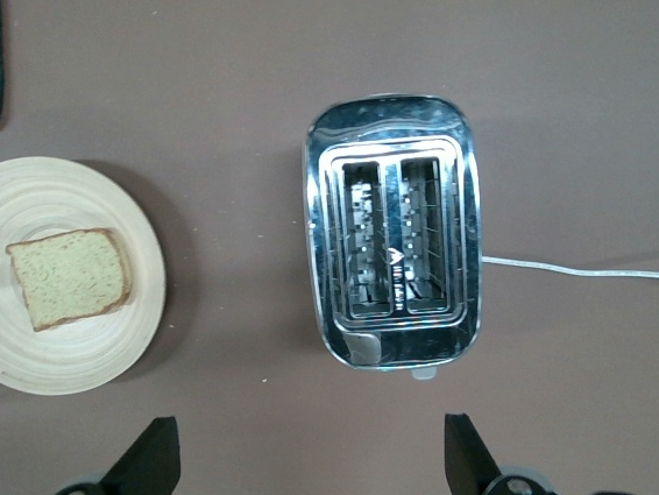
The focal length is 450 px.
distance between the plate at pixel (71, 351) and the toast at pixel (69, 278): 97 mm
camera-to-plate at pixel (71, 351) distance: 598 mm
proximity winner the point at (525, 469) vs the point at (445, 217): the point at (445, 217)
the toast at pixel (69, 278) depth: 587 mm
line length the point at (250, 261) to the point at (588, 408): 497 mm
